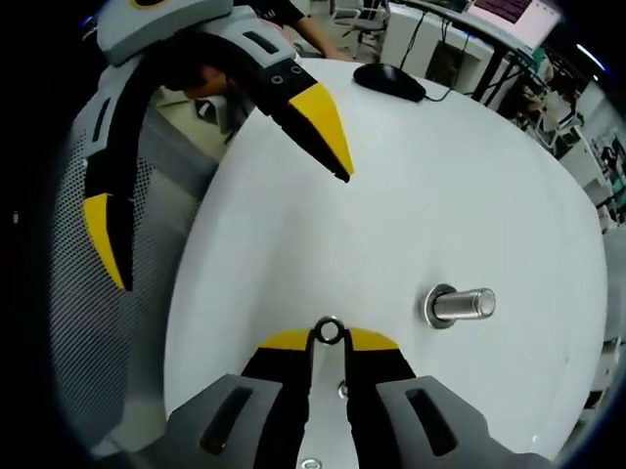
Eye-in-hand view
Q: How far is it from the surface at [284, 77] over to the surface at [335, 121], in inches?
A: About 1.3 in.
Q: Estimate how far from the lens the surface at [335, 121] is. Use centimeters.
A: Maybe 8.5 cm.
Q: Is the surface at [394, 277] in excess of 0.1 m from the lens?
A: Yes.
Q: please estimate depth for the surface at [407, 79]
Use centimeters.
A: 21.6 cm.
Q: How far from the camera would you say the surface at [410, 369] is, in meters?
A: Estimated at 0.063 m.
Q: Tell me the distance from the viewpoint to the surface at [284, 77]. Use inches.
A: It's roughly 2.9 in from the lens.
